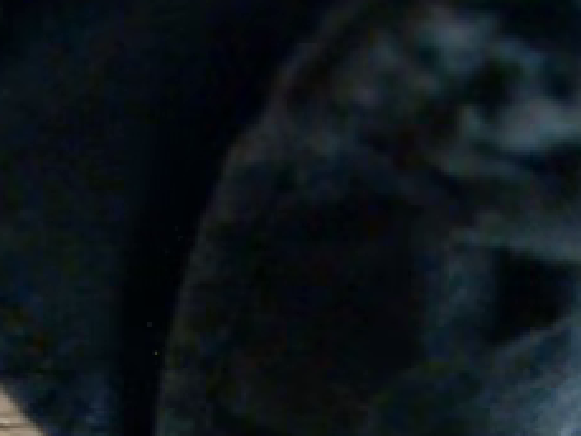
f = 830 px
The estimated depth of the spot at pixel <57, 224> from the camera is 7.0 centimetres.
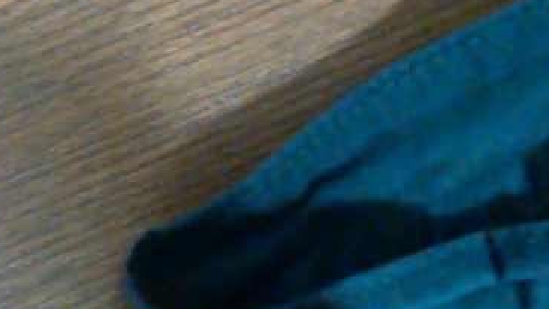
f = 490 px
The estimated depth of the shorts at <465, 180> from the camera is 10.3 centimetres.
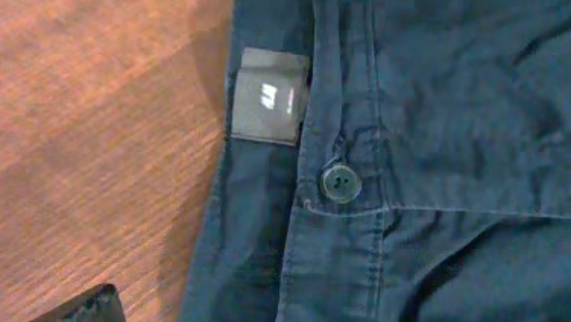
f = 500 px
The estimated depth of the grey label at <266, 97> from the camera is 21.9 centimetres.
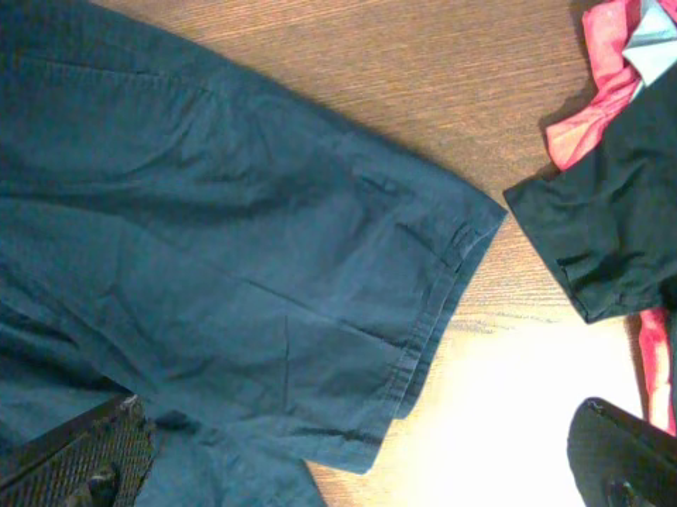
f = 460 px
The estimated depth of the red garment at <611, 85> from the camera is 33.4 centimetres.
